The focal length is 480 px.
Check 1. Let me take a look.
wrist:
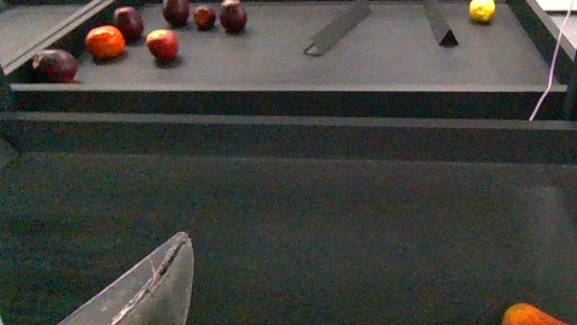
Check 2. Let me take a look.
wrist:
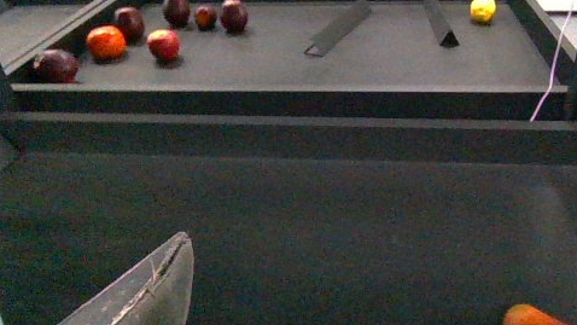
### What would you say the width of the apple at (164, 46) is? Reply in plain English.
Just about 7.4 centimeters.

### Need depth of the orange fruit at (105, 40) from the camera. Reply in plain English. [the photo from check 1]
About 118.9 centimeters from the camera.

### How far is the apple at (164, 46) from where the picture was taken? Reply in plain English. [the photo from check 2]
115.3 centimeters or so.

